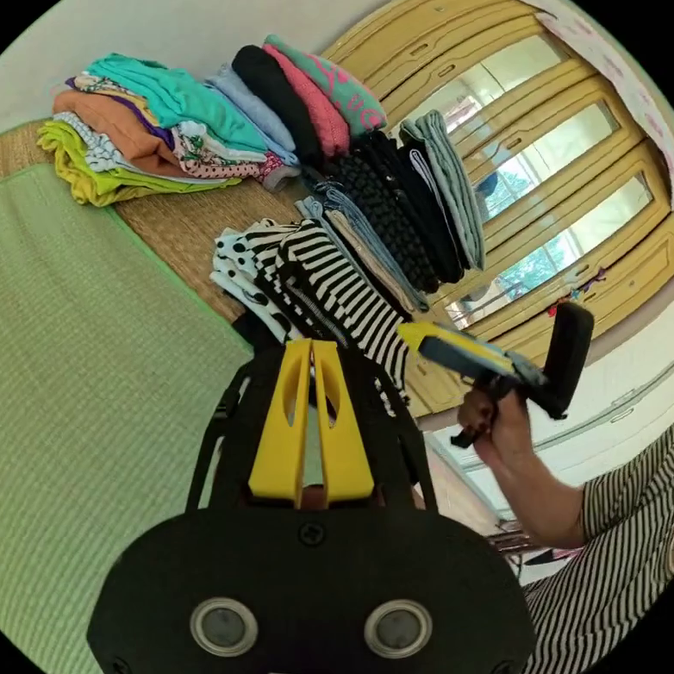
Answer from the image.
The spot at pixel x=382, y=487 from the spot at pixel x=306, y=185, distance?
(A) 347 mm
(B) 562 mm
B

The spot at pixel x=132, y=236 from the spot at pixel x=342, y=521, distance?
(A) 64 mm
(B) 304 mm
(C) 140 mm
B

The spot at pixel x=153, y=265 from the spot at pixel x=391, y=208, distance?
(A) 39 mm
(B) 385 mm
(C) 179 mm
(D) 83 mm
B

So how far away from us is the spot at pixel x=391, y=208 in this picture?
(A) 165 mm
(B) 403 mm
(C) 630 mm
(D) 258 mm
B

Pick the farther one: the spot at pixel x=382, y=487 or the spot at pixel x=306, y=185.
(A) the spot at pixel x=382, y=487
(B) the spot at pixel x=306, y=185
B

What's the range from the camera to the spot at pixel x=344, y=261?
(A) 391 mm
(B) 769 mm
A

